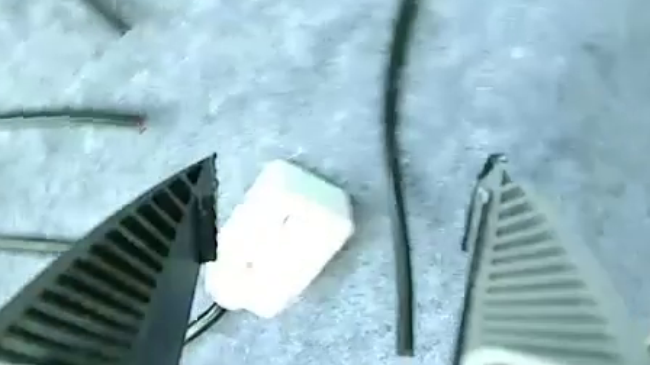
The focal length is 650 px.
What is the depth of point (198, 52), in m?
0.193
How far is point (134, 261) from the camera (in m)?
0.101
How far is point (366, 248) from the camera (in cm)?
22.5
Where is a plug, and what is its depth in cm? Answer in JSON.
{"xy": [292, 222], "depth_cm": 19.7}
